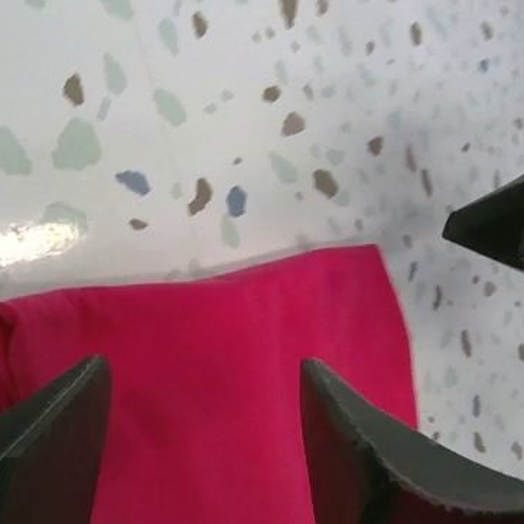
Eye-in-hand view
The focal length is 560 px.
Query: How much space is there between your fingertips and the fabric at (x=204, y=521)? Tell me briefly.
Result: roughly 8.2 cm
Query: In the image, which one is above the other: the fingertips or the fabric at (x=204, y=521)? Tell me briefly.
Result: The fingertips appear above the fabric at (x=204, y=521) in the image.
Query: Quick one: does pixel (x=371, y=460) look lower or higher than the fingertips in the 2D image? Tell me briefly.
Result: Pixel (x=371, y=460) is lower in the 2D image.
